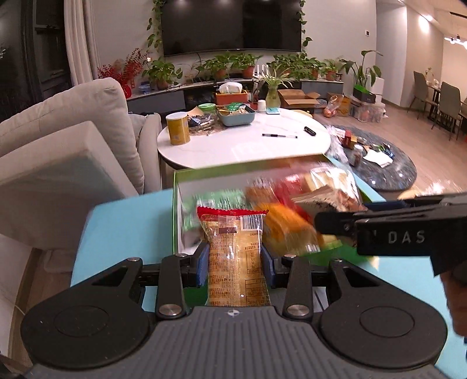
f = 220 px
Which sits further from the lens, the yellow can at (178, 128) or the beige sofa at (58, 152)?
the yellow can
From this photo, how wide is the yellow can at (178, 128)?
around 3.2 inches
Looking at this photo, what's the depth of the white round table at (242, 143)?
around 31.4 inches
